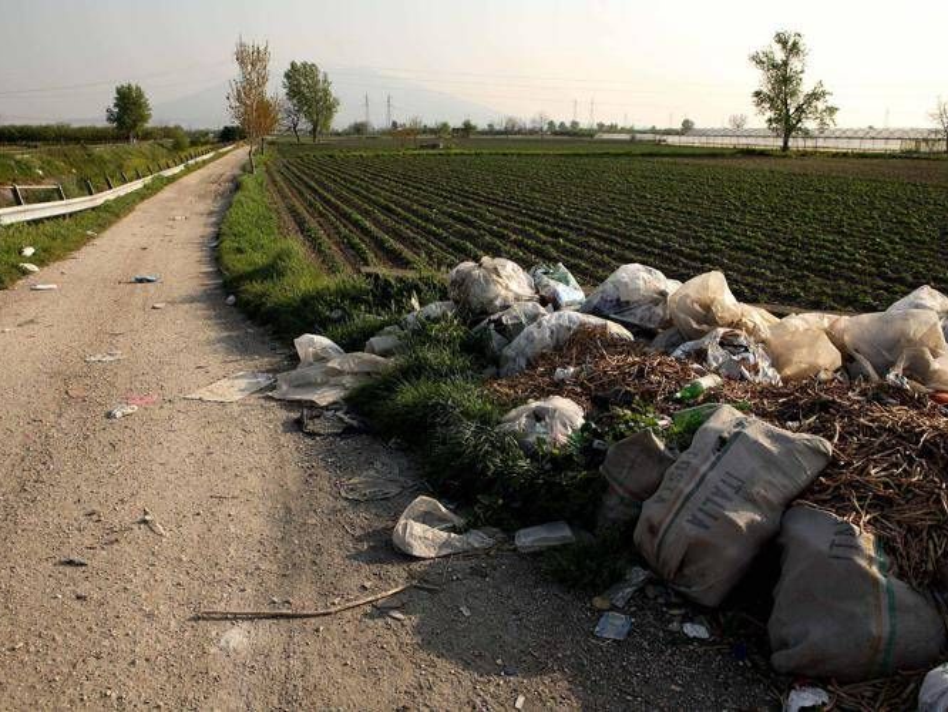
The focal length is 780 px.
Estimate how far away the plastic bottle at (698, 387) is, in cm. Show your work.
Edges: (677, 399), (717, 374)
True size ≈ 27.3 cm
Size in pixels = √((717 - 677)² + (399 - 374)²) = 47 px
Depth = focal length × true size / size in pixels = 780 × 27.3 / 47 = 453.1 cm
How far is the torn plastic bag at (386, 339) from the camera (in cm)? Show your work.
Edges: (364, 352), (398, 327)
True size ≈ 36.6 cm
Size in pixels = √((398 - 364)² + (352 - 327)²) = 42 px
Depth = focal length × true size / size in pixels = 780 × 36.6 / 42 = 679.7 cm
